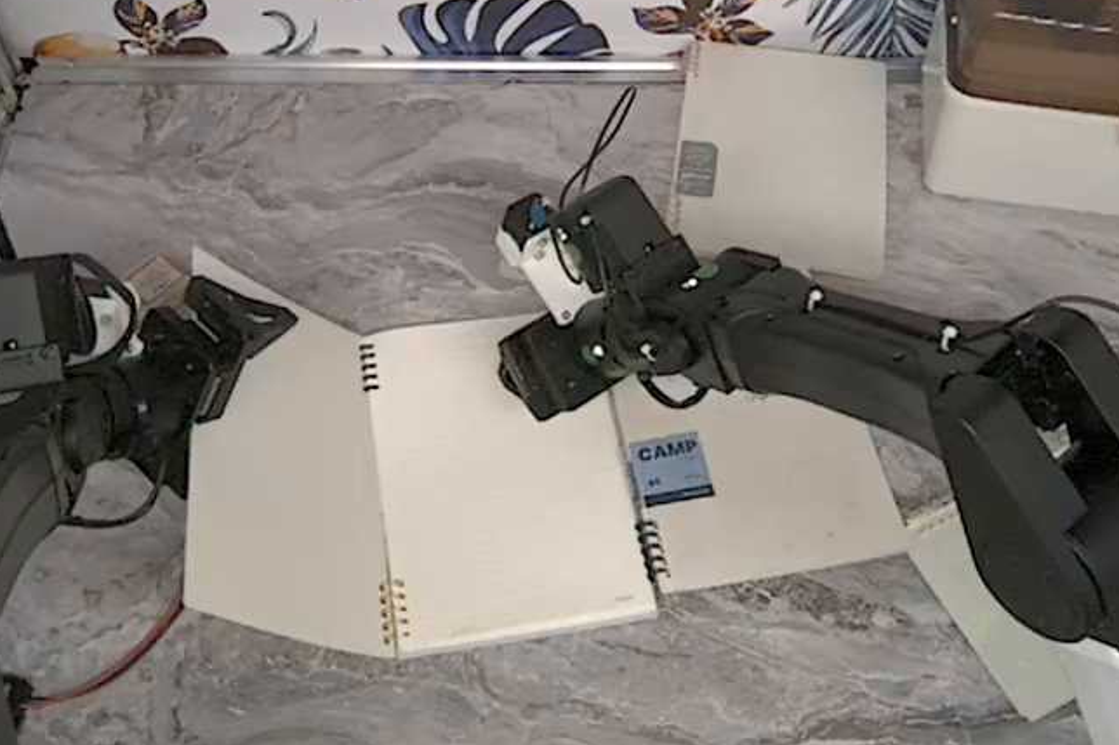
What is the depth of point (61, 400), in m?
0.68
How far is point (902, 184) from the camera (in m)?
1.15
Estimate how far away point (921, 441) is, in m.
0.63
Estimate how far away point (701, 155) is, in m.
1.17
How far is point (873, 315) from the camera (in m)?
0.67
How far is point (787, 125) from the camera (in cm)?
119.2
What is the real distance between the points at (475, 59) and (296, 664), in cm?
62.0
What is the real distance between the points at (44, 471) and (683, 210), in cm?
62.4
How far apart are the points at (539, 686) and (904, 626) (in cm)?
25.7
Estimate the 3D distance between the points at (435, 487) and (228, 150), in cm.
39.9
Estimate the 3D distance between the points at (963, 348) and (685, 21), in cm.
68.7
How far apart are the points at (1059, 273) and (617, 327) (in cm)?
46.6
